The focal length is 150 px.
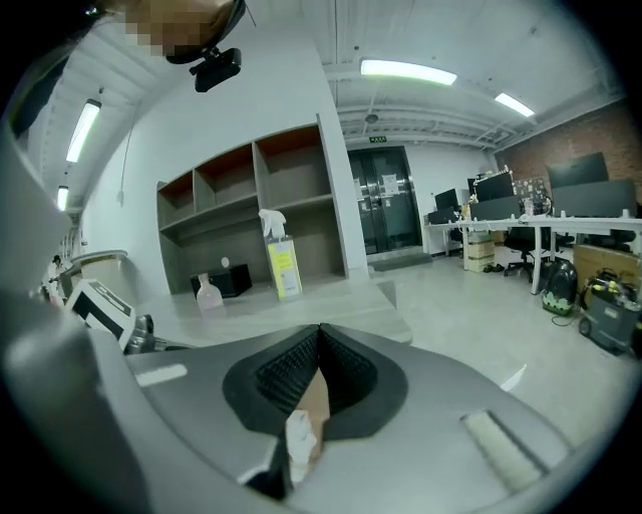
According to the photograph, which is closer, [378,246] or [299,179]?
[299,179]

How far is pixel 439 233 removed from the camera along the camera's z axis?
2853mm

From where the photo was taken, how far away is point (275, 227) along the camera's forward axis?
0.368 m

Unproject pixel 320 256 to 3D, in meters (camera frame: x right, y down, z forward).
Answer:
(-0.009, 0.016, 0.631)

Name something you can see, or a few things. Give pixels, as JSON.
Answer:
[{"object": "wad", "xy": [299, 443]}]

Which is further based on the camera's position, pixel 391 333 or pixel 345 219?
pixel 345 219

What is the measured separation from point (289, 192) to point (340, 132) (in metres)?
0.360

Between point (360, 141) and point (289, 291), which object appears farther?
point (360, 141)

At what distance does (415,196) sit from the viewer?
9.402 feet

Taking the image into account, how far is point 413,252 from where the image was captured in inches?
119.31

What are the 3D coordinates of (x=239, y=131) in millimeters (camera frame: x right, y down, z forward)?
(-422, -617, 588)

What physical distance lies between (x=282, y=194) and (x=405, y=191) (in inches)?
129.58

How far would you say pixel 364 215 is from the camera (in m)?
3.146

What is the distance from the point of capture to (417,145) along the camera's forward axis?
270.6 cm

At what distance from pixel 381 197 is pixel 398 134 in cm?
142.3

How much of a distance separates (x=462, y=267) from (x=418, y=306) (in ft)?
5.153

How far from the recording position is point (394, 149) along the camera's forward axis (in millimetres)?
2863

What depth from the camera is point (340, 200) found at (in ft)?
1.977
